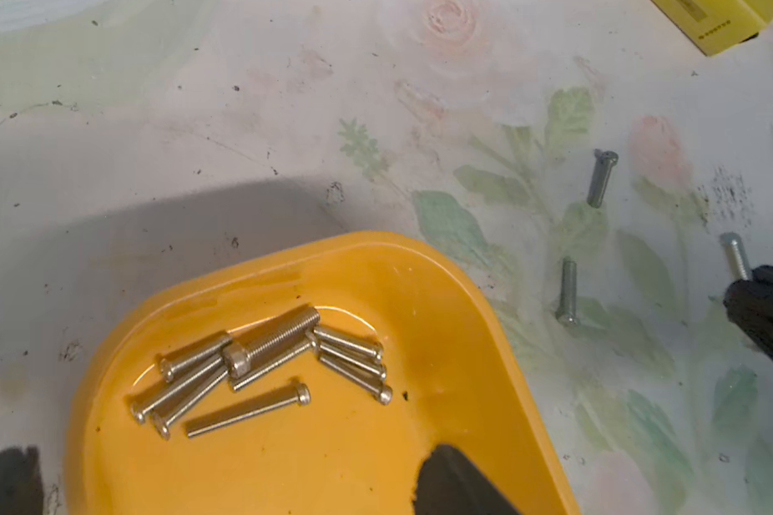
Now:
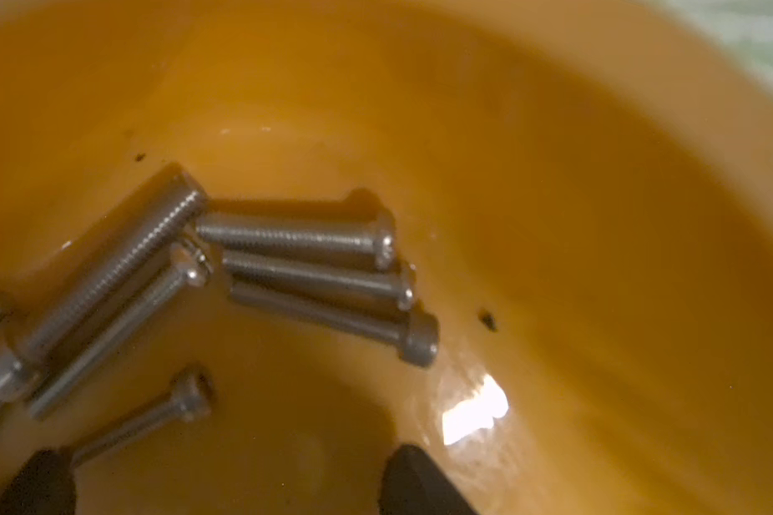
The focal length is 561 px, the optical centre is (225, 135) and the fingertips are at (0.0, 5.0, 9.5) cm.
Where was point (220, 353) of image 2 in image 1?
[309, 382]
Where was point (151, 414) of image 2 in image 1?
[286, 400]
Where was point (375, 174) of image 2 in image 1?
[374, 330]
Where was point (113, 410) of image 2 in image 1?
[261, 395]
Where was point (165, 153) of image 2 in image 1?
[307, 297]
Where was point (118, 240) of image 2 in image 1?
[283, 324]
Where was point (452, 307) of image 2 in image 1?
[395, 386]
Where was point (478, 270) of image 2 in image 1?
[407, 376]
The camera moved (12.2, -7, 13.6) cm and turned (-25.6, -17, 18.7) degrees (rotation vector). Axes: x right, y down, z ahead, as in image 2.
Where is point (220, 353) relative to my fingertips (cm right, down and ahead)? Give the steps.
Match in image 1: (309, 382)
Lens distortion: small
Corrected for the turn = (309, 382) rotated by (25.6, 17, -18.7) degrees = (517, 62)
Shift in x = 517 − 220 = 297 px
Pixels from centre = 517 − 225 = 292 px
Depth = (focal length × move right − pixels from centre × move ahead) ÷ shift = (561 × 12.2 − 292 × 13.6) ÷ 297 = (6844.2 − 3971.2) ÷ 297 = 2873 ÷ 297 = 9.7 cm
Right of the camera ≈ -0.1 cm
Down from the camera ≈ 3.5 cm
Offset = (right, down, depth) − fingertips = (-0.1, 3.5, 9.7) − (0.0, 5.0, 9.5) = (-0.1, -1.5, 0.2) cm
Between the fingers? maybe
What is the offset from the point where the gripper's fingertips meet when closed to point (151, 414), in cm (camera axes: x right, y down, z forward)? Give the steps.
Match in image 1: (286, 400)
Lens distortion: small
Corrected for the turn = (286, 400) rotated by (25.6, 17, -18.7) degrees = (495, 85)
Shift in x = 495 − 151 = 344 px
Pixels from centre = 495 − 225 = 270 px
Depth = (focal length × move right − pixels from centre × move ahead) ÷ shift = (561 × 12.2 − 270 × 13.6) ÷ 344 = (6844.2 − 3672) ÷ 344 = 3172.2 ÷ 344 = 9.2 cm
Right of the camera ≈ -1.2 cm
Down from the camera ≈ 4.3 cm
Offset = (right, down, depth) − fingertips = (-1.2, 4.3, 9.2) − (0.0, 5.0, 9.5) = (-1.2, -0.7, -0.3) cm
Between the fingers? yes
